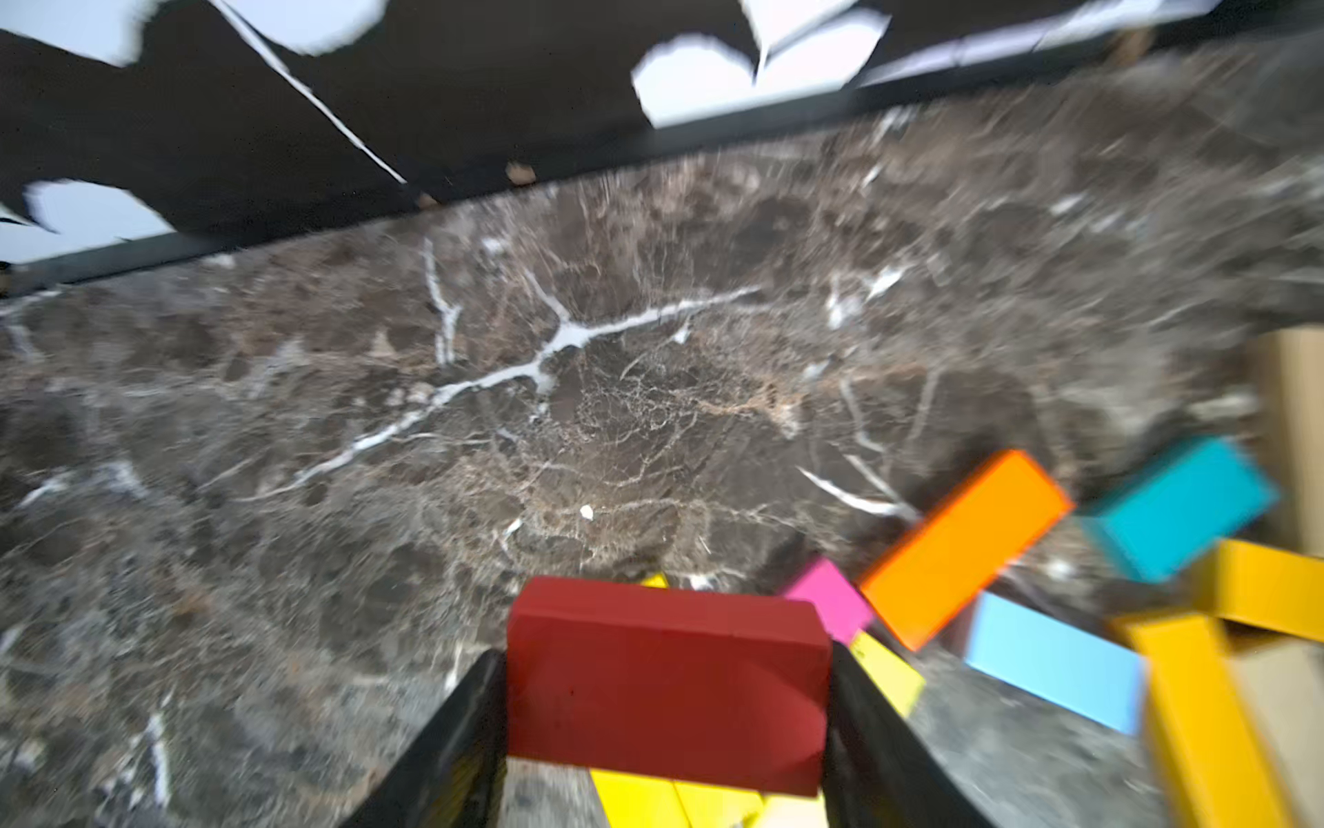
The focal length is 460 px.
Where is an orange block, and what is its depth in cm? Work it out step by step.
Location: (1009, 504)
Edge pixels: (882, 618), (1044, 471)
Span in pixels = √((1044 - 882)² + (618 - 471)²) = 219 px
Actual span ≈ 9.0 cm
Distance = focal length × actual span / span in pixels = 460 × 9.0 / 219 = 18.9 cm
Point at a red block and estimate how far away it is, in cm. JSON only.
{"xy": [659, 682], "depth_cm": 8.6}
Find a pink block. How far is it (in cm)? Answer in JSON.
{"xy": [829, 584], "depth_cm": 19.5}
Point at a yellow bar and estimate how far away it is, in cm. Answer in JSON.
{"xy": [1193, 763], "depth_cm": 17.3}
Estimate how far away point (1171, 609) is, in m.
0.194
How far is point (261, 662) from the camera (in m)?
0.226
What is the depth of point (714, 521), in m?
0.218
